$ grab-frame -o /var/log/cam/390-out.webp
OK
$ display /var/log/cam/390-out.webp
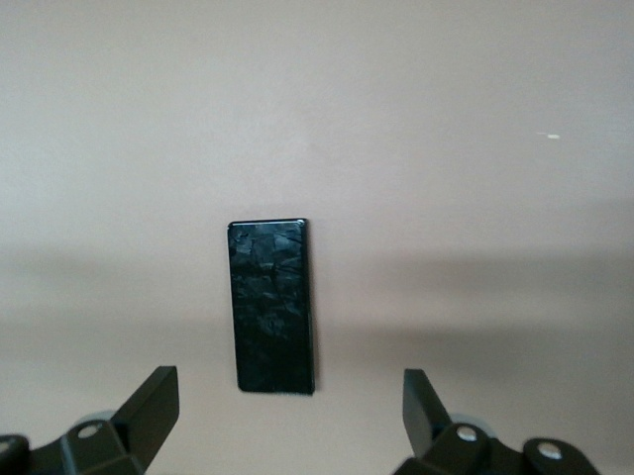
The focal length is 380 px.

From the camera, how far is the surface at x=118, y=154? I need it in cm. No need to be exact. 37 centimeters
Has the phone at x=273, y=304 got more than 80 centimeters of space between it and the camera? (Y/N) N
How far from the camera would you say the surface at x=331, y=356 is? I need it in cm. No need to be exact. 35 centimeters
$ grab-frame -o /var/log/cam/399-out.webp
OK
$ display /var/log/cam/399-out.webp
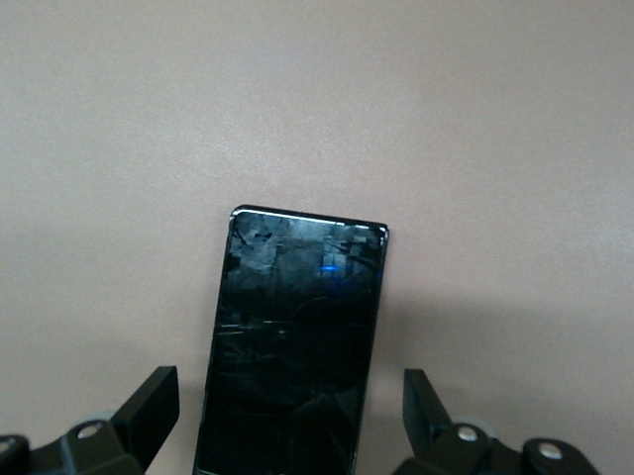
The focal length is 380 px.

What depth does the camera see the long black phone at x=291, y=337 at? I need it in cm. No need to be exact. 17 centimeters
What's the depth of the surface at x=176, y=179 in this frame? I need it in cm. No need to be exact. 18 centimeters
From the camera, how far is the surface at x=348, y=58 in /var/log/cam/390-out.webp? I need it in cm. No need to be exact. 32 centimeters
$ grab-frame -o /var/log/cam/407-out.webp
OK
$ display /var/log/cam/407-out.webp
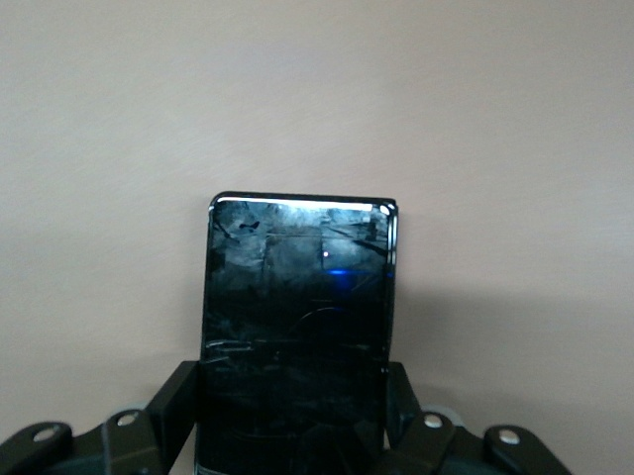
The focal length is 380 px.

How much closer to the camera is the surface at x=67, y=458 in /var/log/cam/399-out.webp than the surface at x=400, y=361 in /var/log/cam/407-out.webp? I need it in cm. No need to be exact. 6 centimeters
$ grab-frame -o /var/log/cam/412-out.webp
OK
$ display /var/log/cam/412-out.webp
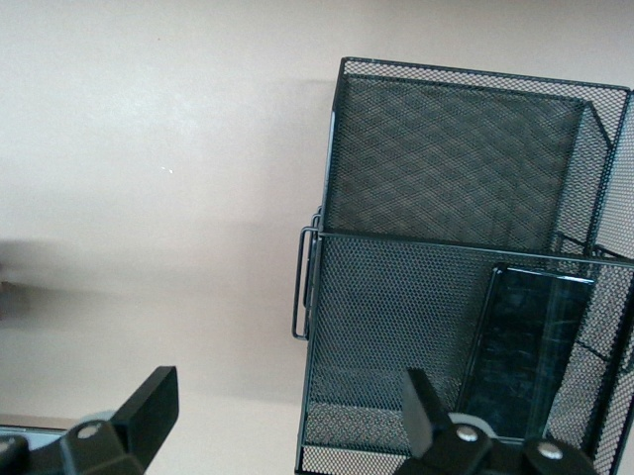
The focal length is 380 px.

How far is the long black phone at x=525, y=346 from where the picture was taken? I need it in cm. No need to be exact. 29 centimeters
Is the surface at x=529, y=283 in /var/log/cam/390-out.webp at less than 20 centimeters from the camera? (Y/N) N
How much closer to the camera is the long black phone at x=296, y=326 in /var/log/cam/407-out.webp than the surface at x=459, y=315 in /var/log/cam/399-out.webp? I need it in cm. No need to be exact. 4 centimeters
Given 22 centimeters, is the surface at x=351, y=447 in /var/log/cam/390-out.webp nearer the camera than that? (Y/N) N
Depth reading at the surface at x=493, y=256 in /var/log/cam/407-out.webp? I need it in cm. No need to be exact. 16 centimeters
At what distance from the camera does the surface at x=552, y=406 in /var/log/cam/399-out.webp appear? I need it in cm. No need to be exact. 17 centimeters
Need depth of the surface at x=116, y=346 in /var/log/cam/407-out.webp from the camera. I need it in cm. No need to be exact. 16 centimeters
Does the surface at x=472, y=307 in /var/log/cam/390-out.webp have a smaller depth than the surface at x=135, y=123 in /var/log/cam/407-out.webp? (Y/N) N
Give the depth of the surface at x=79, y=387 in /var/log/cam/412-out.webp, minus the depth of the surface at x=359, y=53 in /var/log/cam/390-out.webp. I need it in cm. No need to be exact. 16 centimeters
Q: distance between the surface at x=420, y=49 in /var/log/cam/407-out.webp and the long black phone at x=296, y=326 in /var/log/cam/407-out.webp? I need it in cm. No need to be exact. 12 centimeters
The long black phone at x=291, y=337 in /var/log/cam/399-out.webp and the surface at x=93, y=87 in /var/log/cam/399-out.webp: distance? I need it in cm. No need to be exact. 15 centimeters
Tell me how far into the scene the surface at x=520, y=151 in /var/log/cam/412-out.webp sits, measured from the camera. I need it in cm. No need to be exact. 39 centimeters
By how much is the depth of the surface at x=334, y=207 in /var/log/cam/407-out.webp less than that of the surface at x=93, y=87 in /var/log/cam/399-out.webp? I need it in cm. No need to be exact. 4 centimeters
